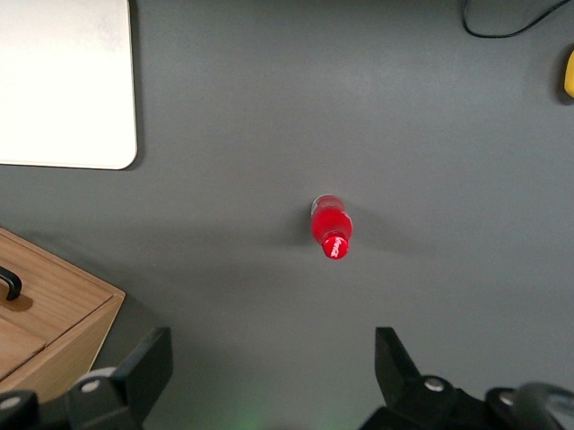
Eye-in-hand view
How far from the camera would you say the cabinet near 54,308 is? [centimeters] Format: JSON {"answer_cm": 48.9}
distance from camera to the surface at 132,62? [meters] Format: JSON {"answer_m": 0.513}
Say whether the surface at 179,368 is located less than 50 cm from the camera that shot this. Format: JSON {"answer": false}
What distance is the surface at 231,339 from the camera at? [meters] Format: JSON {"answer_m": 0.612}
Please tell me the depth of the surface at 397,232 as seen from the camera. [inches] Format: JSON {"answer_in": 21.9}
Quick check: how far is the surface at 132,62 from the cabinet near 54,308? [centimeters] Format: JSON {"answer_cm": 37.8}
